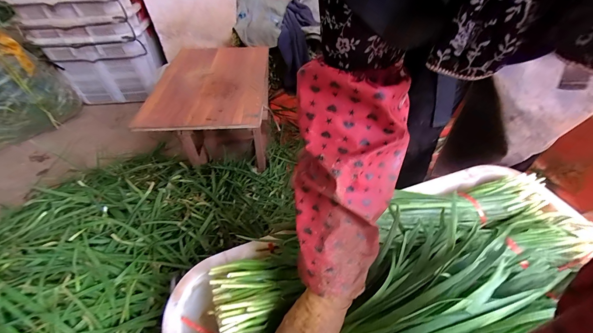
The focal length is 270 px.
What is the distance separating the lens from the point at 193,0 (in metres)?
1.132

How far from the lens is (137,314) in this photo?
488 mm

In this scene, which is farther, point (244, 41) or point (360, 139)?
point (244, 41)

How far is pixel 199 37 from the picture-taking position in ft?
4.051

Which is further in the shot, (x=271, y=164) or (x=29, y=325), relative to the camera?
(x=271, y=164)

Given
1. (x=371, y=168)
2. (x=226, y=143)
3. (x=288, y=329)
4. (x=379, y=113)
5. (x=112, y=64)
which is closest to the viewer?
(x=379, y=113)

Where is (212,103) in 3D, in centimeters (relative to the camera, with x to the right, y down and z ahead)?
(-26.4, -19.7, 83.2)

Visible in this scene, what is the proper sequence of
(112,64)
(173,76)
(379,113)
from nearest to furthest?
1. (379,113)
2. (173,76)
3. (112,64)

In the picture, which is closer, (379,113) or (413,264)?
(379,113)

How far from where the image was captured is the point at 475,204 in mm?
456

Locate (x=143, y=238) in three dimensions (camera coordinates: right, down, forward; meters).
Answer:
(-0.328, 0.155, 0.567)

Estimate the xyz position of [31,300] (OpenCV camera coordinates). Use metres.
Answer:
(-0.459, 0.233, 0.458)

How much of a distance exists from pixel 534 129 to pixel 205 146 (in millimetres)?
991

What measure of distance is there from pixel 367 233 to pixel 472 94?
38.4cm

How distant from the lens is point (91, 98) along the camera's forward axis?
4.031 feet

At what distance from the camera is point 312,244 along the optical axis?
29.7cm

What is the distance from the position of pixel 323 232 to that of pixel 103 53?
49.97 inches

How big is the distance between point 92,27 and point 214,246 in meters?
1.006

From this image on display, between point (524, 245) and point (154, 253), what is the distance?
66.0 centimetres

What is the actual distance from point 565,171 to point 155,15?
64.20 inches

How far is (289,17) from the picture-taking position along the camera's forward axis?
3.770ft

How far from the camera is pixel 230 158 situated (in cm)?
102.9

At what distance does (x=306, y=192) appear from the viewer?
31.1 cm
